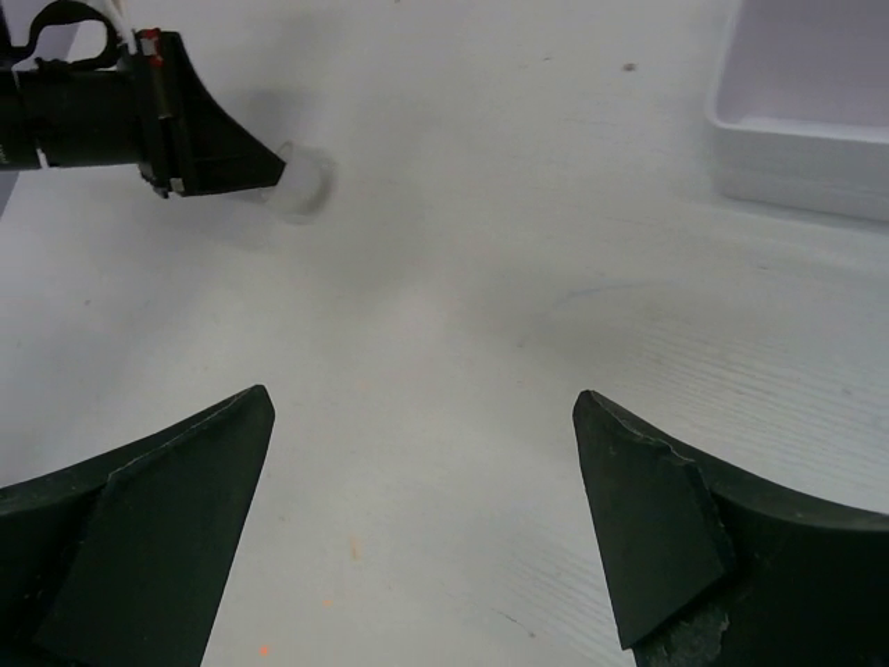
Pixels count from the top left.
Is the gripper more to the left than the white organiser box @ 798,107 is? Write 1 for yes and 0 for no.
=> 1
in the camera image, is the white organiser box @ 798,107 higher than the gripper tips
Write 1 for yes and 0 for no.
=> 1.
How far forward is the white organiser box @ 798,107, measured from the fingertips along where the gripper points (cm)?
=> 17.7 centimeters.
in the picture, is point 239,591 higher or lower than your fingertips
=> Lower.
